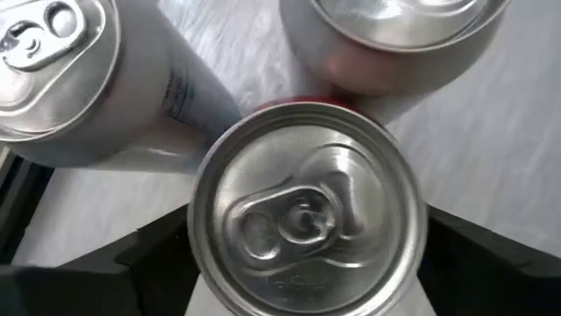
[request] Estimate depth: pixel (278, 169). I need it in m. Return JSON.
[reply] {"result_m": 0.073}
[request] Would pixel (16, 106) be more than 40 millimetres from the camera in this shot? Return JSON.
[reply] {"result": true}
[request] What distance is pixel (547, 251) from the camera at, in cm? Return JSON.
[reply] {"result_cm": 17.0}
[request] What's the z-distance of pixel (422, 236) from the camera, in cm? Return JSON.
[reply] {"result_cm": 7.1}
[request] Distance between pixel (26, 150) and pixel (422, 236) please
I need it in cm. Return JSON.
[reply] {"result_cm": 10.5}
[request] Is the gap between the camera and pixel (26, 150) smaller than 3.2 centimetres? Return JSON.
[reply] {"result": false}
